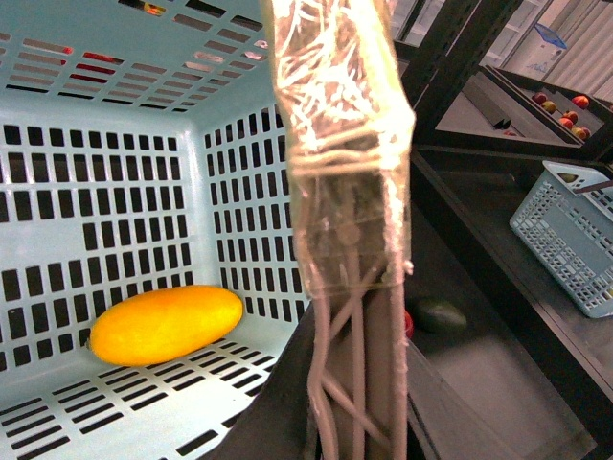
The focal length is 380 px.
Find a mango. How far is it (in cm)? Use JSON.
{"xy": [164, 324], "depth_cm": 29.0}
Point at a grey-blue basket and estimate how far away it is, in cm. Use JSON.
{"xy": [574, 240], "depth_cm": 96.7}
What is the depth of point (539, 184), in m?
1.09
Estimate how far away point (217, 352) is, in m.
0.32
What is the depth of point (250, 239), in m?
0.33
